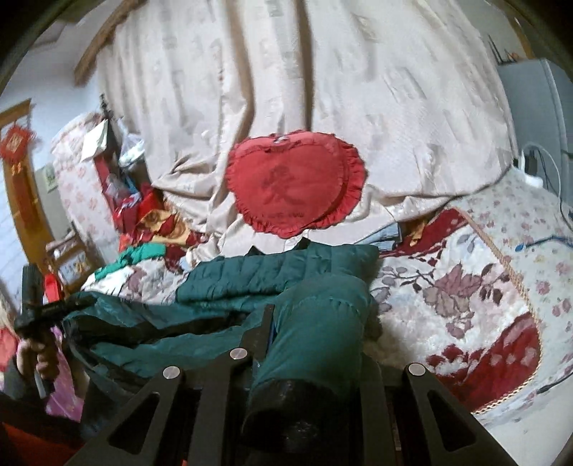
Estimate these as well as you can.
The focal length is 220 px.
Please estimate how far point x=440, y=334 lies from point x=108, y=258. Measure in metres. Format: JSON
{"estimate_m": 2.040}
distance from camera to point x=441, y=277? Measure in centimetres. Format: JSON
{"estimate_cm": 38.7}
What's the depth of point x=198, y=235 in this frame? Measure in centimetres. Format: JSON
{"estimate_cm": 91.3}
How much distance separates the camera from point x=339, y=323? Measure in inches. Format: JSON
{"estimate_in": 3.4}
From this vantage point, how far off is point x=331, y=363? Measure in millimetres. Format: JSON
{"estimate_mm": 69}
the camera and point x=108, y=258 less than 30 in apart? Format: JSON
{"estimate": false}
